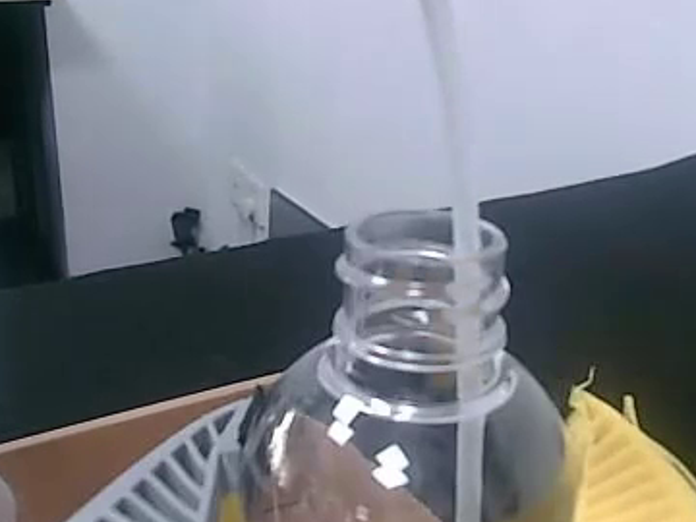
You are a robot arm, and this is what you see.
Between the spot at pixel [306, 126] and the spot at pixel [646, 107], the object deeper in the scene is the spot at pixel [306, 126].
The estimated depth of the spot at pixel [53, 178] from the camera is 178 cm.
The camera sees the spot at pixel [310, 430] at a depth of 11 cm.
